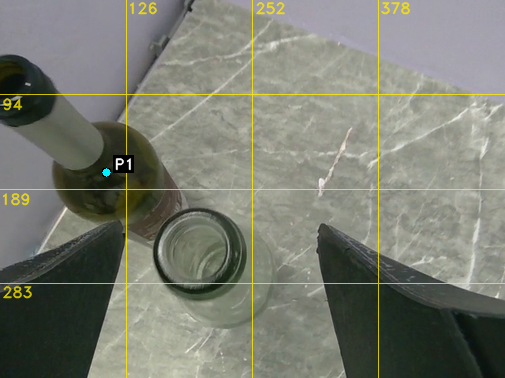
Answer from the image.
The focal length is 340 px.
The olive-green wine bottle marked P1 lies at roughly eight inches from the camera.
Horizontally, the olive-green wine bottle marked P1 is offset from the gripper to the left.
